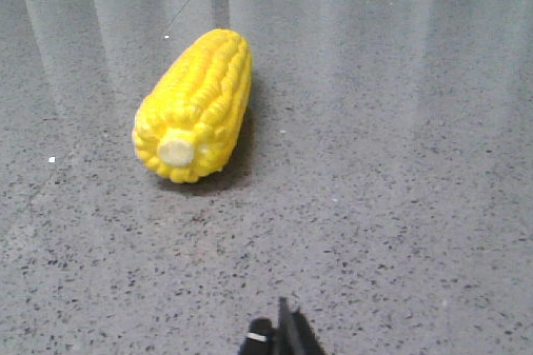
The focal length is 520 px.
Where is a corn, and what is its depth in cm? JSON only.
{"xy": [197, 103], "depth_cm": 23.9}
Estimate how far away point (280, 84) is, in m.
0.383
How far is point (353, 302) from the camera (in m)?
0.196
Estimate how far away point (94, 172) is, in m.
0.278
